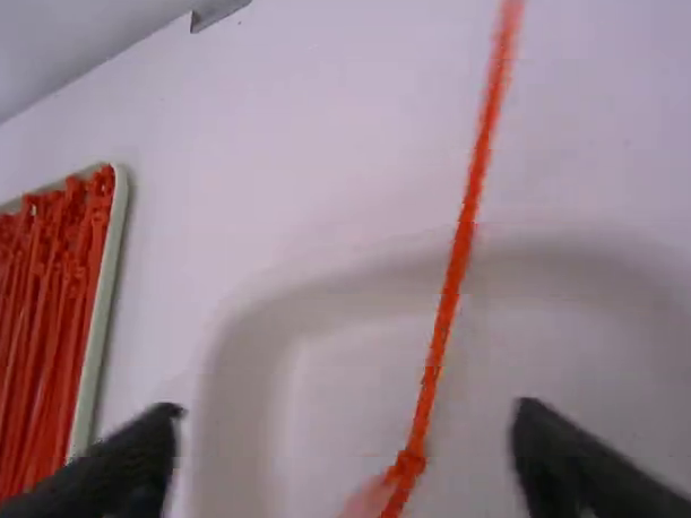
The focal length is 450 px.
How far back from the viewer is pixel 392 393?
0.187 meters

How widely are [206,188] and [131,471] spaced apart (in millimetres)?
238

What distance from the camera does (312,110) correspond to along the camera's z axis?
26.5 cm

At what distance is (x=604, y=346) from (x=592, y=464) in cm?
10.3

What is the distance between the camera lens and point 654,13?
0.185 metres

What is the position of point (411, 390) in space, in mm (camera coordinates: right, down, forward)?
(27, 55, 183)

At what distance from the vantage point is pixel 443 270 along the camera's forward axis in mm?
172

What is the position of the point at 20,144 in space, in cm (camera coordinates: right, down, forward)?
(-33.7, -11.9, 45.7)

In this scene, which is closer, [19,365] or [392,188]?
[392,188]

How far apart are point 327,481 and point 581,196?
15.9 centimetres

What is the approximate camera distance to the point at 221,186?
28.4cm

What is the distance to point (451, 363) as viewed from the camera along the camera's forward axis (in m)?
0.179

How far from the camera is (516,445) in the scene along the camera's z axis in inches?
3.70

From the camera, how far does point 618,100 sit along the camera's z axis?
0.181m

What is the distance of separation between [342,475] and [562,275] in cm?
12.0

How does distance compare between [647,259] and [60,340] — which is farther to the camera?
[60,340]

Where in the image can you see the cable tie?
[455,269]

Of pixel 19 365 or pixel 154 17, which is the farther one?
pixel 154 17
